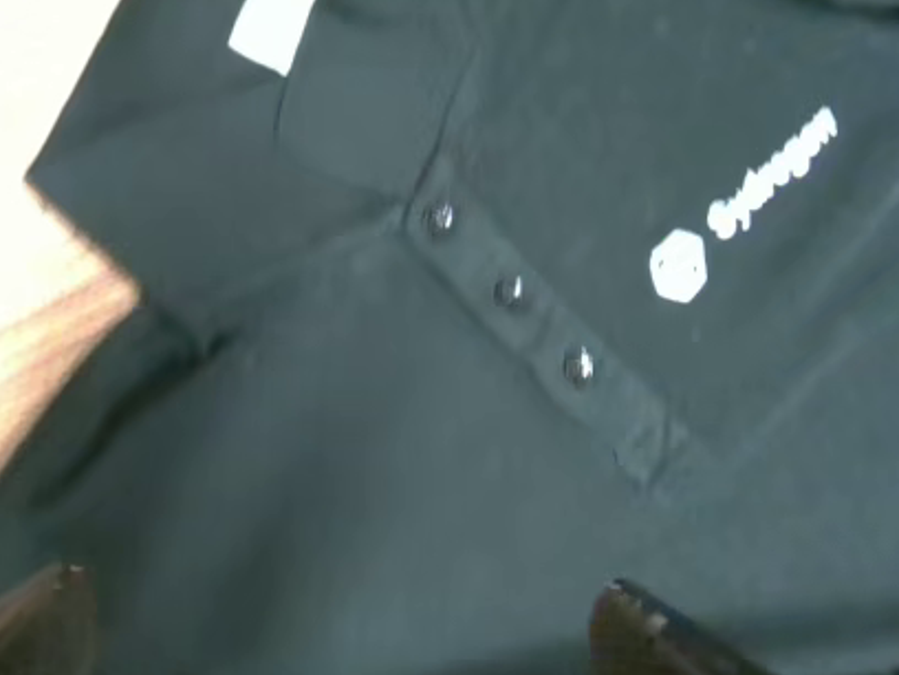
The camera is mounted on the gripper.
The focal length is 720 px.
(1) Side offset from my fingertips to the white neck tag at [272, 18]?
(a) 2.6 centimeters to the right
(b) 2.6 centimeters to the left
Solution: (b)
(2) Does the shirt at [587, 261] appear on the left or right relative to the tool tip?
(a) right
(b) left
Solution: (a)
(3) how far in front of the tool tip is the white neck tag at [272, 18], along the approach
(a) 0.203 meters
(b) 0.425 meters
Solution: (a)
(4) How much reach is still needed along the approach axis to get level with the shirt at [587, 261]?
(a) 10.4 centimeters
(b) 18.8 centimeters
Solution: (b)
